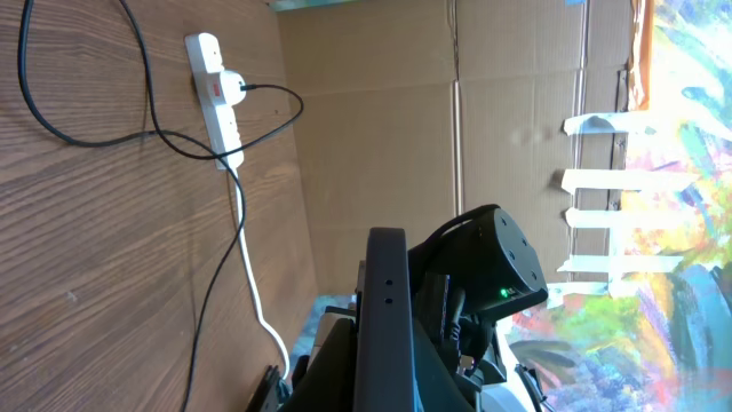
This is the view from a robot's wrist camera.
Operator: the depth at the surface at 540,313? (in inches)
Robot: 42.3 in
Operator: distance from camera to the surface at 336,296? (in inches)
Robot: 44.5 in
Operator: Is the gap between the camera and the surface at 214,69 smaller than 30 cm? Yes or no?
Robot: no
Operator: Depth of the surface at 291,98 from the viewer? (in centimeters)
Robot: 98.2 cm
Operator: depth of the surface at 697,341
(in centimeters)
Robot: 103.3 cm
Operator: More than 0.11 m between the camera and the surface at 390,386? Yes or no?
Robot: no
